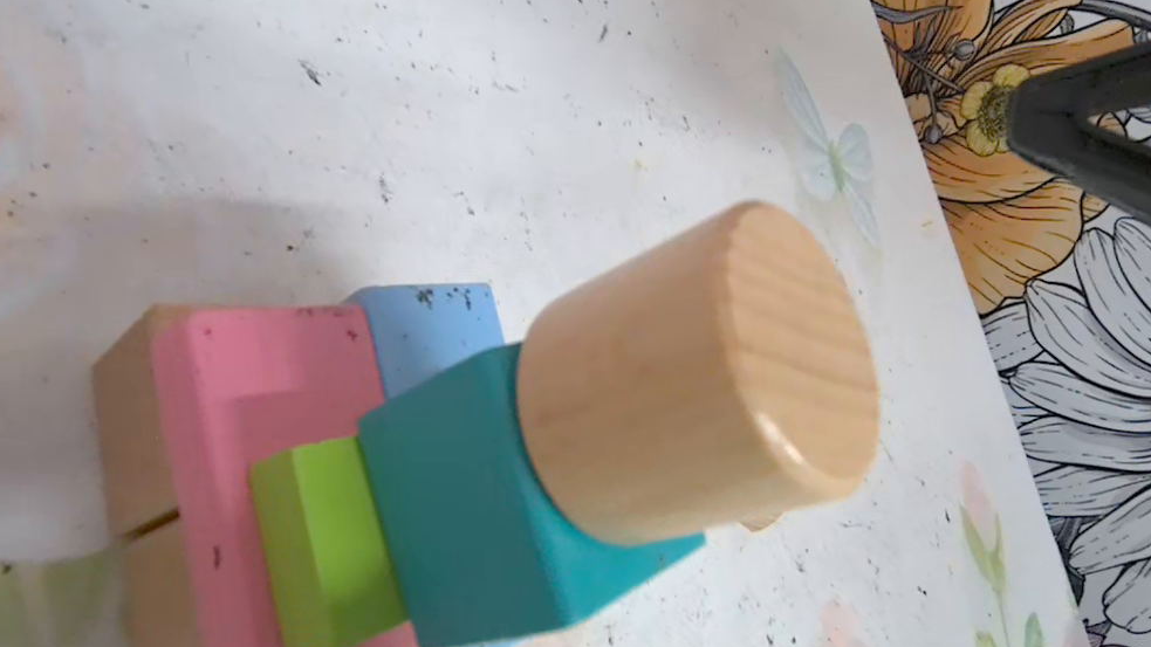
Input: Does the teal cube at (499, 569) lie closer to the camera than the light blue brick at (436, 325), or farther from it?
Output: closer
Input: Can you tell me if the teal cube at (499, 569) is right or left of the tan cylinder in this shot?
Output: left
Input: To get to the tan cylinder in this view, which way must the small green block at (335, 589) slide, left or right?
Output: right
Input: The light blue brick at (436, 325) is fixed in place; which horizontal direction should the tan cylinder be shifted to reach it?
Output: left
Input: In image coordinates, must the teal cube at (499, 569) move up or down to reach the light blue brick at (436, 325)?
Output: up
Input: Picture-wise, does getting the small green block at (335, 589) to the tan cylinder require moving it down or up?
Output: up
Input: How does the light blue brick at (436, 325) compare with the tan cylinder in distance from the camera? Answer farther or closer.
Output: farther
